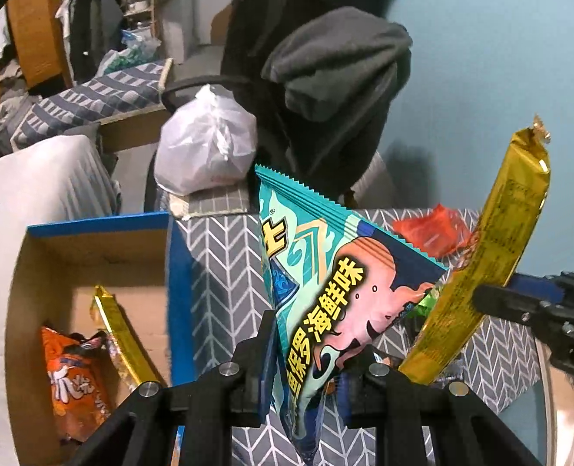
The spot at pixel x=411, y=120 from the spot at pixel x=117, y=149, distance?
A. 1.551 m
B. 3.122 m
A. 1.551 m
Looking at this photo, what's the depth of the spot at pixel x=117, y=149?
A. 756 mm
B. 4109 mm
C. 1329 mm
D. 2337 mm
C. 1329 mm
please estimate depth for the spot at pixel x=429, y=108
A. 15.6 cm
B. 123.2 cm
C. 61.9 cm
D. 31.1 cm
C. 61.9 cm
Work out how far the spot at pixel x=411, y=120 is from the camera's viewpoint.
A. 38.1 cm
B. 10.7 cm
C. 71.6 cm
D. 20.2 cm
C. 71.6 cm
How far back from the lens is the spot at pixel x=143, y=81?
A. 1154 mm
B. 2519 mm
A. 1154 mm
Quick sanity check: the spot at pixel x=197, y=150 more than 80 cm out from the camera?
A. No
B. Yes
A. No
